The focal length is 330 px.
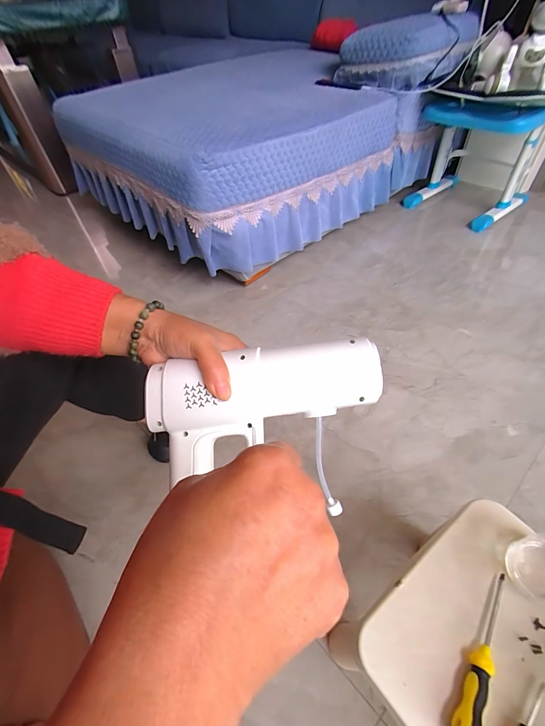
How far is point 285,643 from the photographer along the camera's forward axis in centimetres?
10.9

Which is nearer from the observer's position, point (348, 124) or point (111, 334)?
point (111, 334)

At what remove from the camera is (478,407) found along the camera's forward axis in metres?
0.761

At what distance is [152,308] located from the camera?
1.021ft

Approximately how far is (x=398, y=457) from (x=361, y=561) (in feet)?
0.747

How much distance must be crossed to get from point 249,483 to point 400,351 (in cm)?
85.0

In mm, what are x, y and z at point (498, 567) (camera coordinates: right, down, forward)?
(254, 230, 356)

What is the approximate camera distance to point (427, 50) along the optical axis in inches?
44.91

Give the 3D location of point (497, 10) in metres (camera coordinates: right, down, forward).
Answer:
(0.719, -1.123, 1.101)

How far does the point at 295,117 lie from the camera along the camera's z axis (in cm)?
102.6

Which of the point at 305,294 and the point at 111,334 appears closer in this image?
the point at 111,334

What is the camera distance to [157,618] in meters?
0.095

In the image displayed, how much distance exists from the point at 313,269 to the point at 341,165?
0.345 meters

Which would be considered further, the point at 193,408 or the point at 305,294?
the point at 305,294

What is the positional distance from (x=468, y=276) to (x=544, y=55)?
26.31 inches

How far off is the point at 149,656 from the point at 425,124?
5.445ft

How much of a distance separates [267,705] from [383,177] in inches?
61.00

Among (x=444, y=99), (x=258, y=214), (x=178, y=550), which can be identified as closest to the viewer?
(x=178, y=550)

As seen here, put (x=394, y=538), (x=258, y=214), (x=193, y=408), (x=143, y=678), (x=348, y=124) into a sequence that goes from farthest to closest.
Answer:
(x=348, y=124)
(x=258, y=214)
(x=394, y=538)
(x=193, y=408)
(x=143, y=678)

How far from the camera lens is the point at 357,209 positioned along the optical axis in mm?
1263

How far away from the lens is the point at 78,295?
30.1 cm

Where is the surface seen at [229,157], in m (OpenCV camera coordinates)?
(-0.108, -0.516, 0.861)

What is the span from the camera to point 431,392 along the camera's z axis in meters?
0.801
